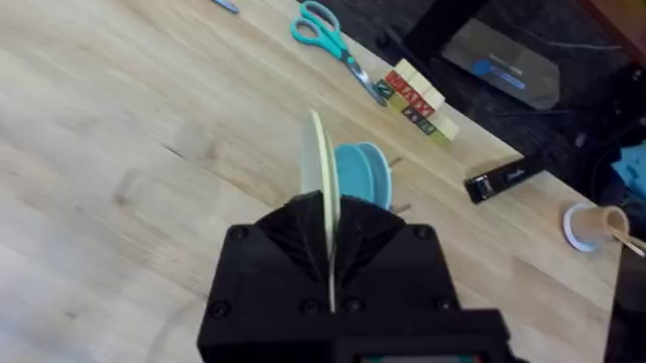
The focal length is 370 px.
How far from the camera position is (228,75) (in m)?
0.53

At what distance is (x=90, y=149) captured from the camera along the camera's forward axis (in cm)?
44.4

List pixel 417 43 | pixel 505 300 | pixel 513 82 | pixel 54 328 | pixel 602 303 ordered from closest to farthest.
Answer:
1. pixel 54 328
2. pixel 505 300
3. pixel 602 303
4. pixel 417 43
5. pixel 513 82

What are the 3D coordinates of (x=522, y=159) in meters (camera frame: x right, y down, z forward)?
(0.312, -0.026, 0.592)

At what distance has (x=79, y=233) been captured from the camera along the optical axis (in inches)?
16.44

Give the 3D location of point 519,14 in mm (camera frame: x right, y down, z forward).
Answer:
(1131, -956, 2177)

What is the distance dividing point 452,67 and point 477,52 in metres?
0.14

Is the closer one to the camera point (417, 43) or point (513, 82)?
point (417, 43)

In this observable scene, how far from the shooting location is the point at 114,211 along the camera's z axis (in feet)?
1.43

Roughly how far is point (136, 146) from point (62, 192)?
94 millimetres

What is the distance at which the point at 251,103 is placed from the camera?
1.724 ft

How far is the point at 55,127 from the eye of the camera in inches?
17.27

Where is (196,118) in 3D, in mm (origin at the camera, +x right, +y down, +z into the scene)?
(-176, -77, 495)

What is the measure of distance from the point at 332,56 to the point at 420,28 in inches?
43.73

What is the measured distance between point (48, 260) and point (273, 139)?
0.965 feet

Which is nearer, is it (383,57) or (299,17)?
(299,17)

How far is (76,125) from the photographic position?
1.465 ft

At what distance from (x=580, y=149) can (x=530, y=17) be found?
2.777ft

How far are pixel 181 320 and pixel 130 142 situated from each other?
0.738 feet

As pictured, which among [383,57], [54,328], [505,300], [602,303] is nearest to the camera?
[54,328]

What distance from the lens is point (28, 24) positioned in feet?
1.51

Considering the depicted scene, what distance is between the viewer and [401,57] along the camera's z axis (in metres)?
1.72

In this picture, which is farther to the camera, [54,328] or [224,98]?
[224,98]
